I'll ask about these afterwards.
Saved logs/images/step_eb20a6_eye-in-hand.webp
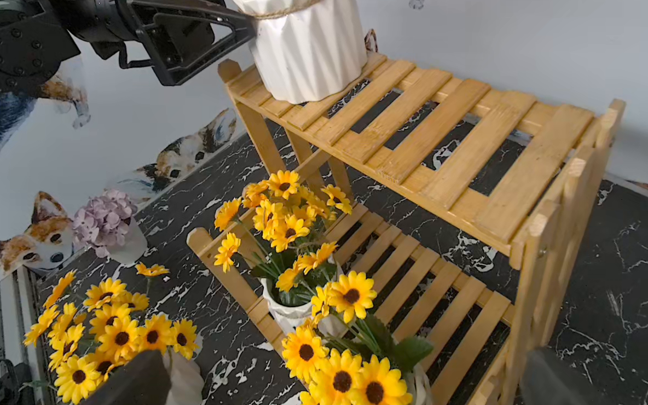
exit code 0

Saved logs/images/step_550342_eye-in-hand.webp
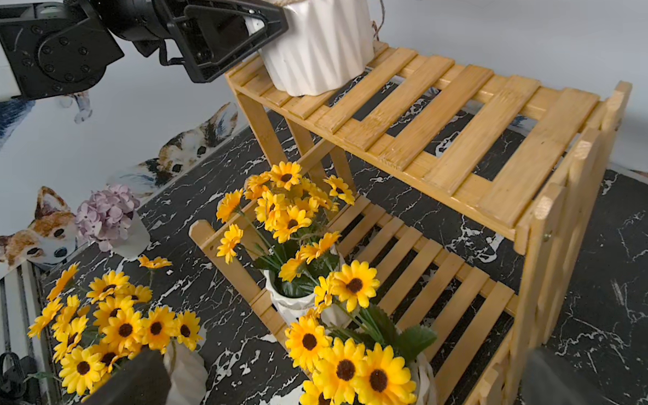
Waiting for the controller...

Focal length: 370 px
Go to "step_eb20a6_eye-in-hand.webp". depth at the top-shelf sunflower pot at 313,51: 254 mm
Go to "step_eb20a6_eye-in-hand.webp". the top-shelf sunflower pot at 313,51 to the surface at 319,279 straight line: 213 mm
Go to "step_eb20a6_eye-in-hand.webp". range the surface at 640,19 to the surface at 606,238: 238 mm
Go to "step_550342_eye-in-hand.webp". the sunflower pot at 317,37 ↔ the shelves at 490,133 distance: 129 mm
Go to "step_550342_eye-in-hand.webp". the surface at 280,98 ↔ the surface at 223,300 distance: 339 mm
